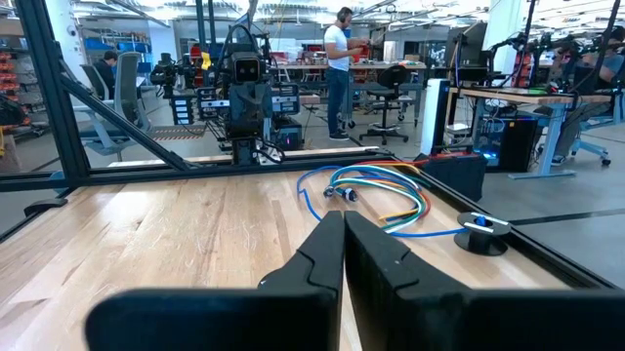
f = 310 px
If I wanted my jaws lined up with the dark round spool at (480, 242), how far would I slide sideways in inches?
8.8 in to the right
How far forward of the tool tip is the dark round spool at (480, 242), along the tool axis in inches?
approximately 10.7 in
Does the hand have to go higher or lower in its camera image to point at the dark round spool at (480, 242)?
down
